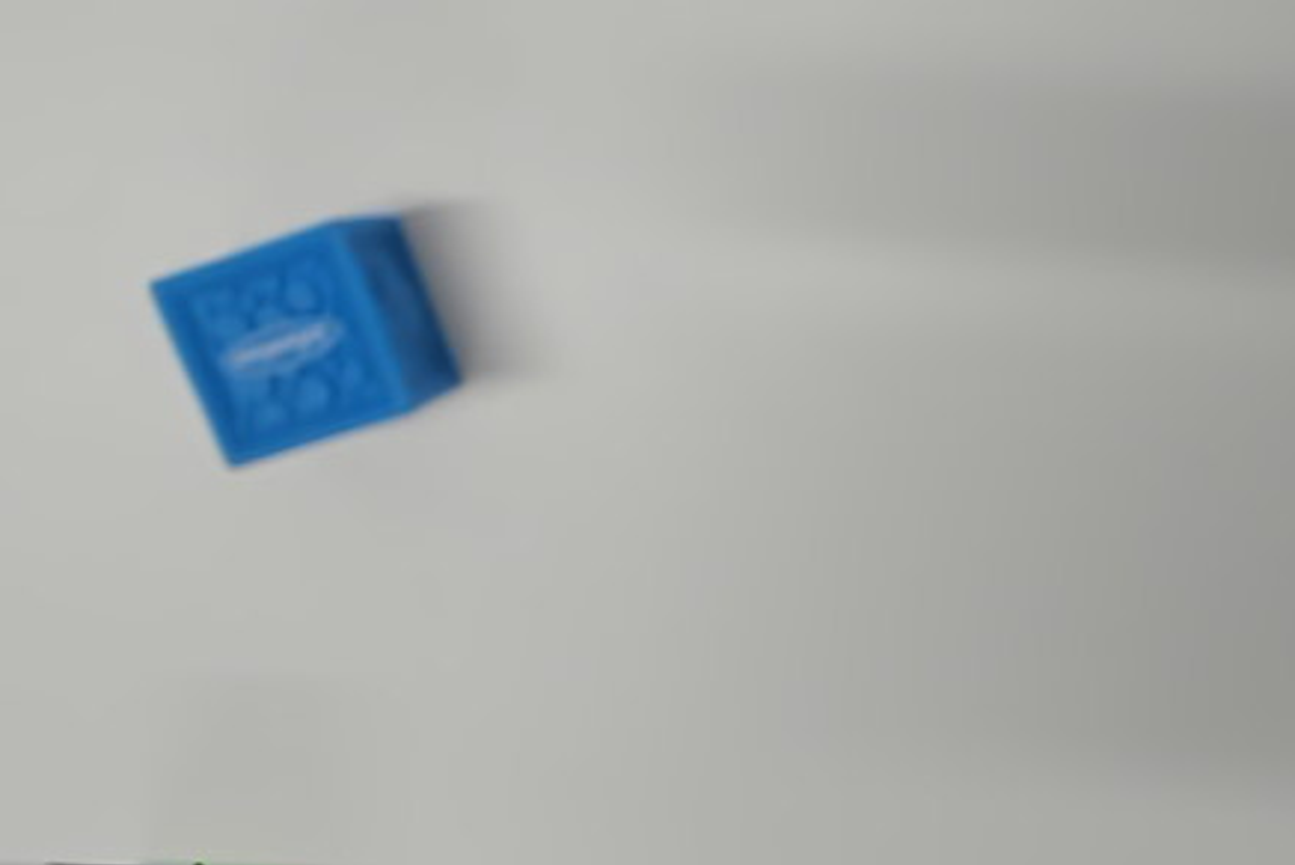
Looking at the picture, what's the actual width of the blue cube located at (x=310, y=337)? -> 0.068 m.
